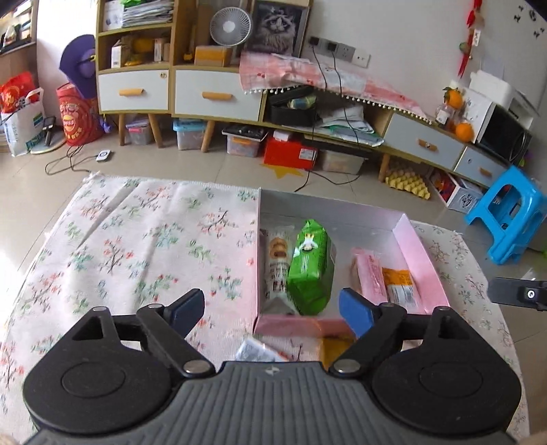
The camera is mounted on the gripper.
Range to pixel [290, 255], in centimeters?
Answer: 29.2cm
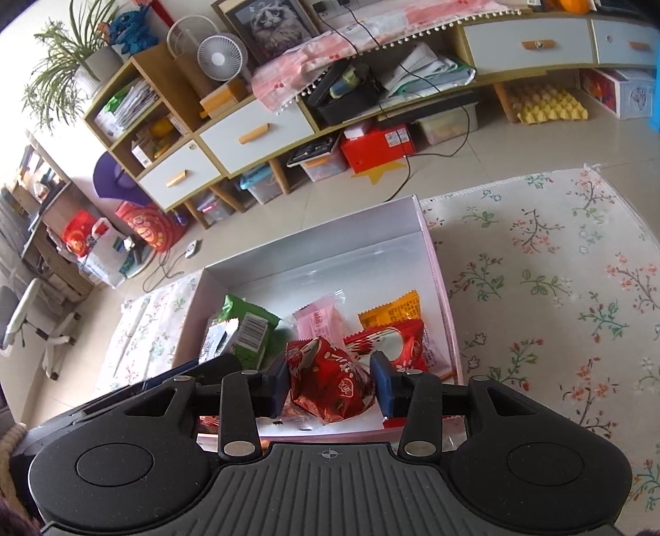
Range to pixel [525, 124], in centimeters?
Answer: 76.7cm
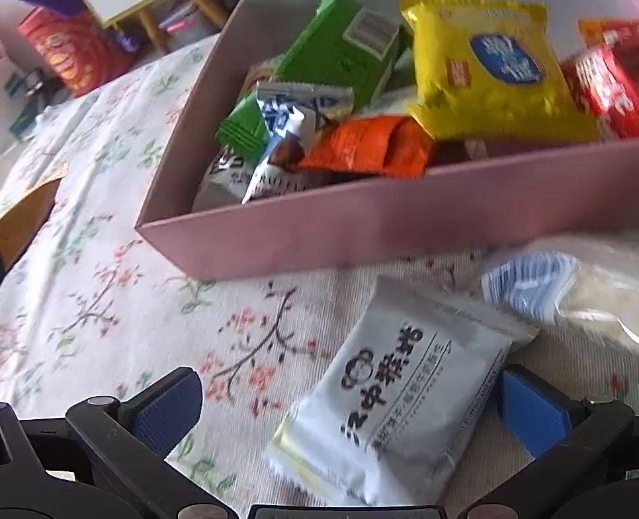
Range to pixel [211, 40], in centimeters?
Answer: 37.7cm
